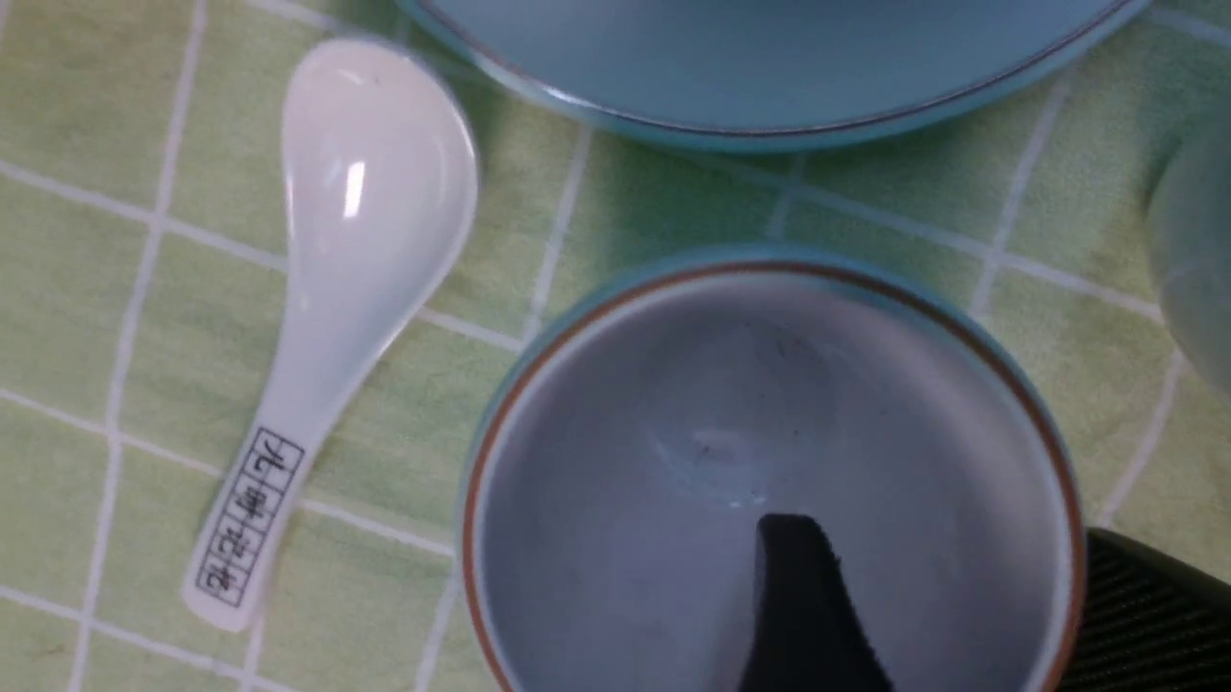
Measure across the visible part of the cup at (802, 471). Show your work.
Actual size ≈ 6.8 cm
Edges: (470, 471), (1073, 471)
Size in pixels = 1073 - 470 = 603 px
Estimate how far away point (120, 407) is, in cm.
18.6
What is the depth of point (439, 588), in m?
0.186
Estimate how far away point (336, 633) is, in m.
0.191
